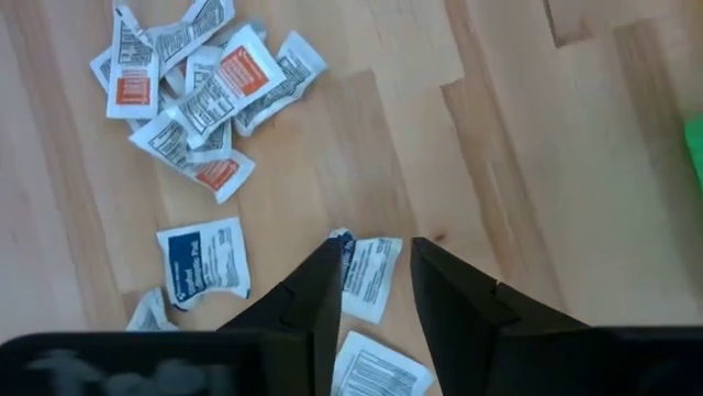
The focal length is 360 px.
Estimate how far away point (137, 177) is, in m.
0.205
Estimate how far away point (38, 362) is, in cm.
3.5
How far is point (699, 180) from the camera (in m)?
0.160
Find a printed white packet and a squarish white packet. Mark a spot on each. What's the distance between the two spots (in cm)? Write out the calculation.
Printed white packet: at (203, 248), depth ~ 19.6 cm
Squarish white packet: at (247, 75), depth ~ 18.2 cm
Difference in the image plane ~ 9.4 cm
Depth difference = 19.6 - 18.2 = 1.4 cm
Distance = sqrt(difference in the image plane**2 + depth difference**2) = sqrt(9.4**2 + 1.4**2) = 9.5 cm
